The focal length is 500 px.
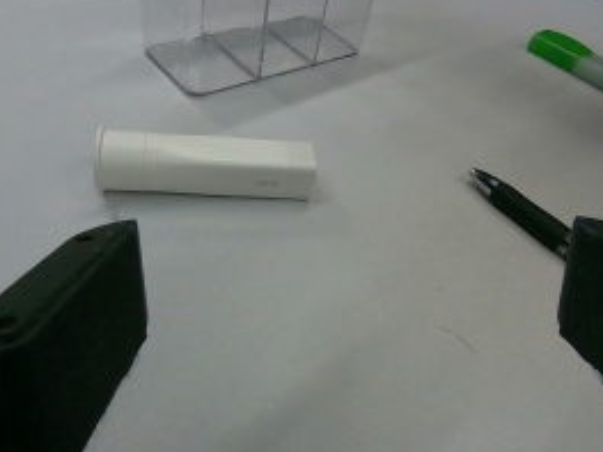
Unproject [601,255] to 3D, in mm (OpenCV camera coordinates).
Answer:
(51, 5, 82)

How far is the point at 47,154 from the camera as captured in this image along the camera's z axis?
21.5 cm

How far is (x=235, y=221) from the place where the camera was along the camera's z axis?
20.5cm

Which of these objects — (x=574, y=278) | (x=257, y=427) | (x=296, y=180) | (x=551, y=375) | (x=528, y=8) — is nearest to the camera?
(x=574, y=278)

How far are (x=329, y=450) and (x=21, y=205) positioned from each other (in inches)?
5.72

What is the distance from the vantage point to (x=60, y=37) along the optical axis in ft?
0.92

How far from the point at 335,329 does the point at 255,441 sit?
0.05 metres

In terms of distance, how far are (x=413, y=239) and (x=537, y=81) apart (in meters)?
0.20

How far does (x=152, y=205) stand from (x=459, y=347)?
131mm

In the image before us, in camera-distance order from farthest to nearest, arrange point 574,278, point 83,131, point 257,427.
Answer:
point 83,131 → point 257,427 → point 574,278

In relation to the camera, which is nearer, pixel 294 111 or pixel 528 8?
pixel 294 111

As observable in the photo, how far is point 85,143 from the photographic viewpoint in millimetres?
223

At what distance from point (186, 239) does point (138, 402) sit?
0.213ft

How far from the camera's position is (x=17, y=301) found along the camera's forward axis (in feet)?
0.22

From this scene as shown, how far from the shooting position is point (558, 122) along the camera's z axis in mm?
303

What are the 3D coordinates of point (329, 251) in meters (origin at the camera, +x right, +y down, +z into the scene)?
(0.011, 0.010, 0.202)

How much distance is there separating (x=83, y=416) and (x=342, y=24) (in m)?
0.27

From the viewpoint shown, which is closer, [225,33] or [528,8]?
[225,33]

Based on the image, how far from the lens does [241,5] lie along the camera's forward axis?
23.7 cm

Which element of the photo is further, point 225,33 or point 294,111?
point 294,111

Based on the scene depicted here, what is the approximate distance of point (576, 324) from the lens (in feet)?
0.29

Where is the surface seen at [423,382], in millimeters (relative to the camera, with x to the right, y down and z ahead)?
(41, 52, 168)

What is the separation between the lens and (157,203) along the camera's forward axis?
8.07 inches
